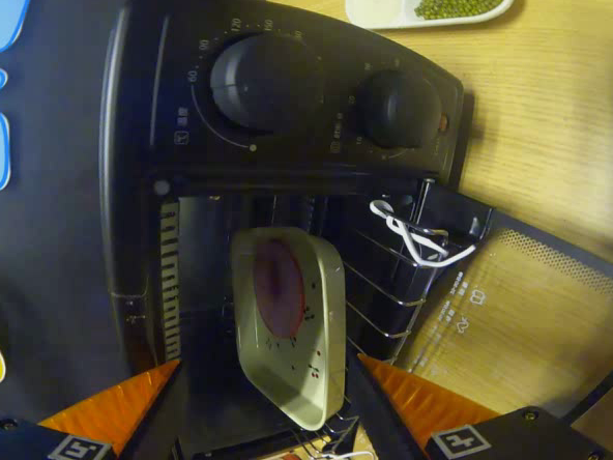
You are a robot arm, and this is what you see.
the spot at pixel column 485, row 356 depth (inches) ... 6.0
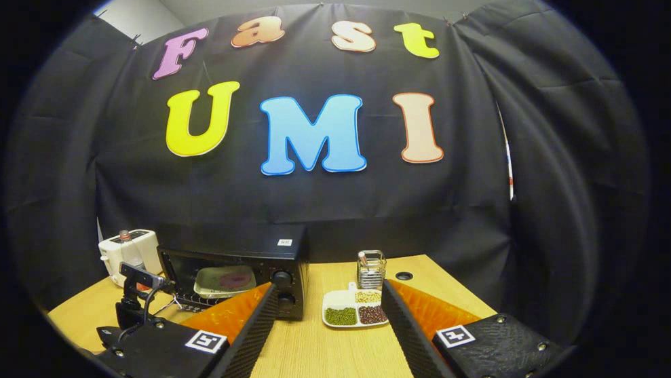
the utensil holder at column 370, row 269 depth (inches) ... 20.1
